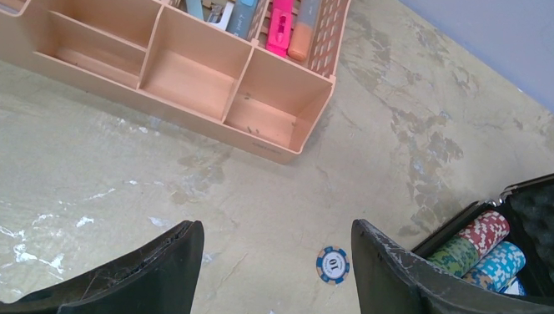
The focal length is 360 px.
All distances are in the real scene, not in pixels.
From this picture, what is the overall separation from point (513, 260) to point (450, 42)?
0.34m

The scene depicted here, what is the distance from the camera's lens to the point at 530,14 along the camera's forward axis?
1.572ft

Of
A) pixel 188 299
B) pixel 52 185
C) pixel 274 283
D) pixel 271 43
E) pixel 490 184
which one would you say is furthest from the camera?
pixel 490 184

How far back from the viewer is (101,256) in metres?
0.31

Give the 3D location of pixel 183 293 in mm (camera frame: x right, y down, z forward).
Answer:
(-31, 46, 121)

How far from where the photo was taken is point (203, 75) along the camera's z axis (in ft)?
1.20

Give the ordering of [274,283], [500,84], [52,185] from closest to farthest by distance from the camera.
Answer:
[52,185]
[274,283]
[500,84]

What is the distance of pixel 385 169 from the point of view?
0.44 metres

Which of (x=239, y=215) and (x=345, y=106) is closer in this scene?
(x=239, y=215)

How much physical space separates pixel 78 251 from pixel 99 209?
0.04m

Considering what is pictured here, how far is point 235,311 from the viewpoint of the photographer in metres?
0.34

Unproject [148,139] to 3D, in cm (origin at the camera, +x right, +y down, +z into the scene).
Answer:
(-12.4, -1.7, 35.3)

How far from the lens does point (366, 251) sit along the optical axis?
116 mm

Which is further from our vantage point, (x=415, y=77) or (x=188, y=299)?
(x=415, y=77)

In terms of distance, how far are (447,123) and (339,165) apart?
0.654 ft

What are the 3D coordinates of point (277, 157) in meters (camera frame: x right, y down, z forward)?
(0.001, 0.001, 0.378)

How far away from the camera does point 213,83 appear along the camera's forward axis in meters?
0.36

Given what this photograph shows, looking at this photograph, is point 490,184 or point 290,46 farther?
point 490,184

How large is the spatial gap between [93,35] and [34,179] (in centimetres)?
13.1

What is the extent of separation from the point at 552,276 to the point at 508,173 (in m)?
0.15

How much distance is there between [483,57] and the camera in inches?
22.31

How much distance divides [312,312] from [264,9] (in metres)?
0.30

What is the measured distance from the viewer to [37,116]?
12.83 inches
